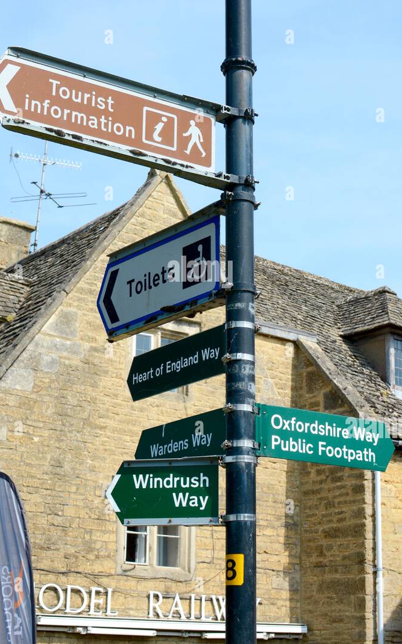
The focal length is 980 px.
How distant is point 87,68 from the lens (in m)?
5.55

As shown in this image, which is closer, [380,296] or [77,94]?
[77,94]

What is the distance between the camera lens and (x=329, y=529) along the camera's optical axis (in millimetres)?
16551

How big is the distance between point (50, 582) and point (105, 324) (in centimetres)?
863

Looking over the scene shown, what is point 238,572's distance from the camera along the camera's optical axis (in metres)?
5.11

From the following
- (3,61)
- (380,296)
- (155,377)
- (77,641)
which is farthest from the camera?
(380,296)

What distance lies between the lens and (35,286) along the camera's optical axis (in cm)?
1688

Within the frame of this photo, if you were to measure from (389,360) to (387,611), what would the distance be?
4.89m

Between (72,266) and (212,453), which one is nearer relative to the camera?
(212,453)

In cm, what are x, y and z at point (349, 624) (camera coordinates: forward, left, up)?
(1577, -237, -481)

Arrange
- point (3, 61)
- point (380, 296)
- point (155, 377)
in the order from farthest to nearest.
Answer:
point (380, 296)
point (155, 377)
point (3, 61)

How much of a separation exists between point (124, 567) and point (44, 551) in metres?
1.45

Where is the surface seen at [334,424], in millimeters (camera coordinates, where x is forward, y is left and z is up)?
(5758, -777, -599)

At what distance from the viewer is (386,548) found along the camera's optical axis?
1587 cm

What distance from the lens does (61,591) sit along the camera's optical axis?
549 inches

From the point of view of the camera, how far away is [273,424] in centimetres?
546

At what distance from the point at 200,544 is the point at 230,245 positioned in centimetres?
1090

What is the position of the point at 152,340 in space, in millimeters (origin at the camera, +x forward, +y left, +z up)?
(15924, 779, -306)

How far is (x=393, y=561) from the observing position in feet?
52.2

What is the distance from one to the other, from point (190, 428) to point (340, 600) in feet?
36.4

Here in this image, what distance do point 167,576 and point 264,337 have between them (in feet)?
14.9

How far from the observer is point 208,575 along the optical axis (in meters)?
15.7
